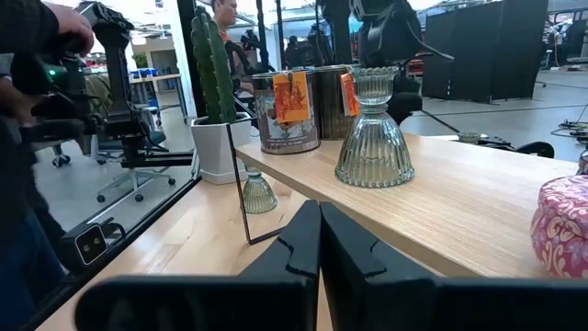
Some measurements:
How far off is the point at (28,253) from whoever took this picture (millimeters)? 369 millimeters
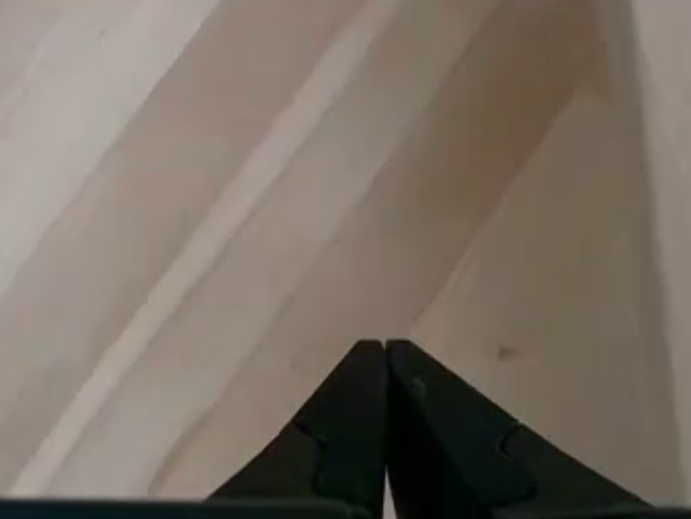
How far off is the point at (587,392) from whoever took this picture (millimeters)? 282 millimeters
